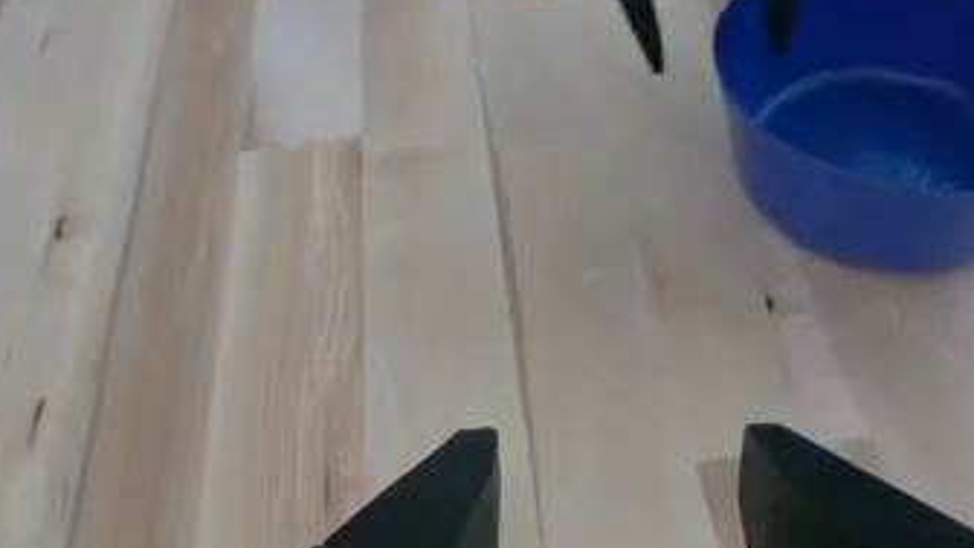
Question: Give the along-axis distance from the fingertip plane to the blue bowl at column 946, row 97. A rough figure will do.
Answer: The forward offset of the blue bowl at column 946, row 97 from the gripper's fingertips along the tool axis is 0.24 m.

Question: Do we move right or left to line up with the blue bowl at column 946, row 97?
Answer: The blue bowl at column 946, row 97 is positioned to the gripper's right.

